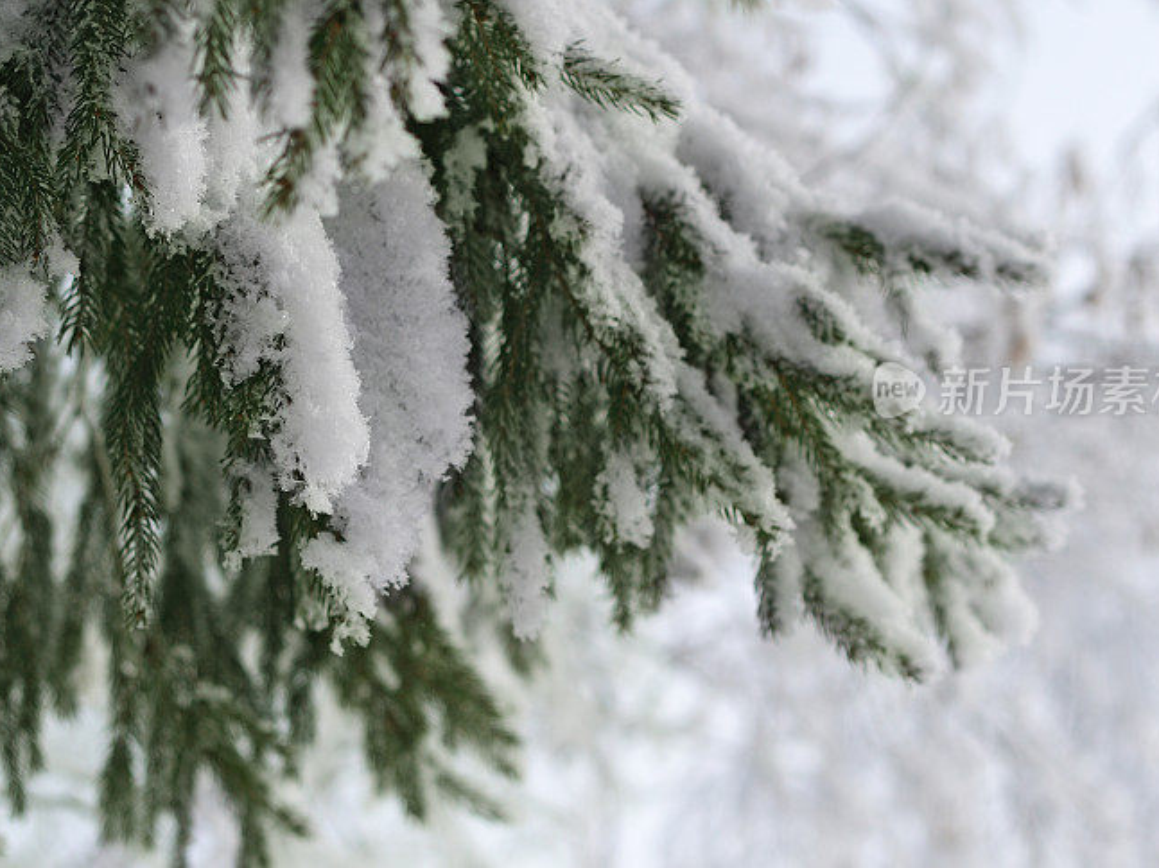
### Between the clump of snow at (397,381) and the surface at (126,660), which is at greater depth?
surface at (126,660)

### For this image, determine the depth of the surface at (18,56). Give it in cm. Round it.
45

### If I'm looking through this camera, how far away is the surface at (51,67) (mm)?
447

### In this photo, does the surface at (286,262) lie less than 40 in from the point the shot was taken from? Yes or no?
Yes

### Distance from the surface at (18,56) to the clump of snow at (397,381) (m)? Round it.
0.18

